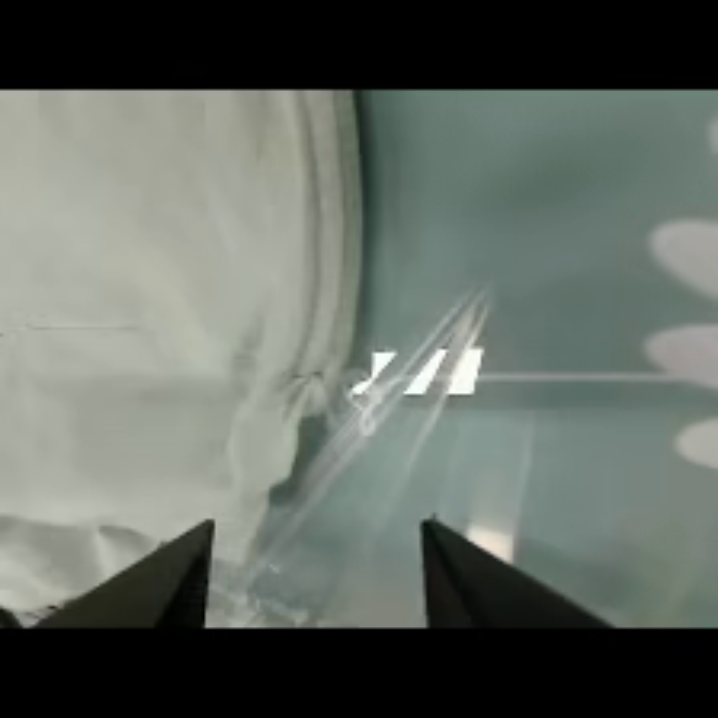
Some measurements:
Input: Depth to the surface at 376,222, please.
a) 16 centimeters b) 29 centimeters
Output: a) 16 centimeters
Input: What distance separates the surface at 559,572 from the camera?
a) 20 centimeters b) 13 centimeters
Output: a) 20 centimeters
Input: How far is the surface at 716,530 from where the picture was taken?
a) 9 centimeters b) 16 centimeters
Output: b) 16 centimeters
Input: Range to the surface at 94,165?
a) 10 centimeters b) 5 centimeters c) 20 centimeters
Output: c) 20 centimeters
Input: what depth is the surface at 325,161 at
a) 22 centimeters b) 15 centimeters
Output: b) 15 centimeters
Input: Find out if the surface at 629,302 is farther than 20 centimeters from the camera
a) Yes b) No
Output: b) No
